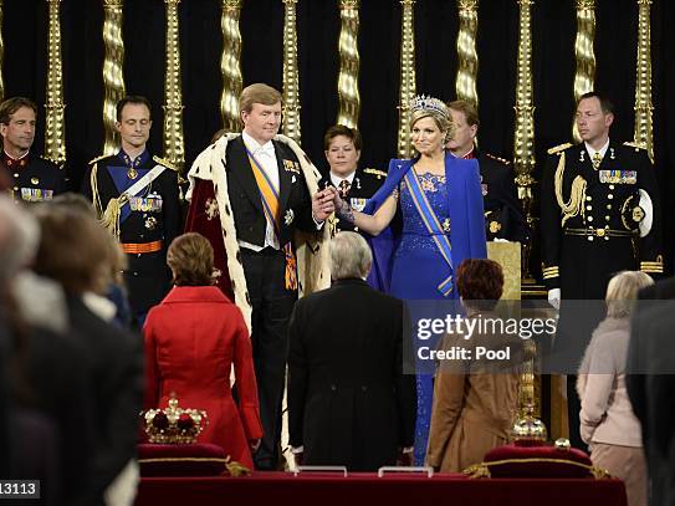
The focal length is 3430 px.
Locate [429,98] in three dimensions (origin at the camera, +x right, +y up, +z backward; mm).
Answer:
(442, 741, -16469)

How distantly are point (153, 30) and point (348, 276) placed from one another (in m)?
10.0

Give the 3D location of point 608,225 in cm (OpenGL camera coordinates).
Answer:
(157, 16, -1983)

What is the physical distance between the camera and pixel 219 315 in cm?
1341

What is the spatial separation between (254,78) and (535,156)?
1.95 meters

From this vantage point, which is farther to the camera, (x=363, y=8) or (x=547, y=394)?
(x=363, y=8)

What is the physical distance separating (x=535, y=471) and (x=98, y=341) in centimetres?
460

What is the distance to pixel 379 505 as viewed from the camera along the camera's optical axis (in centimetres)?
1134

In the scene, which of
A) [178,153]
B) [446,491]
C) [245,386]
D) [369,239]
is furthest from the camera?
[178,153]

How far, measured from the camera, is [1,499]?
6.59m

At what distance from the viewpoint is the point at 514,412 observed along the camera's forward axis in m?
13.1

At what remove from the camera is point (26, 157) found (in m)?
19.8

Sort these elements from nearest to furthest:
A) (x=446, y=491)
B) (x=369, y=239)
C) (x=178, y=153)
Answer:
(x=446, y=491) < (x=369, y=239) < (x=178, y=153)

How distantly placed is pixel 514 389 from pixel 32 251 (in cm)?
661

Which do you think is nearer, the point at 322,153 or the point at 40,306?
the point at 40,306

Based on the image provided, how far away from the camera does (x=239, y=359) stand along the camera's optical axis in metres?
13.6

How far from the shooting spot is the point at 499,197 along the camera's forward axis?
1962cm

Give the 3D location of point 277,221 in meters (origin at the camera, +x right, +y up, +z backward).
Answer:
(-0.29, 0.15, -16.76)

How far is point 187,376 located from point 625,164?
695 centimetres

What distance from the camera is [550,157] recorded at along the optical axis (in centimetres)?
2014

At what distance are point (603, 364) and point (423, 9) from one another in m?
10.3

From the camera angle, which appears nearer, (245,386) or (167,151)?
(245,386)

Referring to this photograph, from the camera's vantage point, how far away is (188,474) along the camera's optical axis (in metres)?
11.6
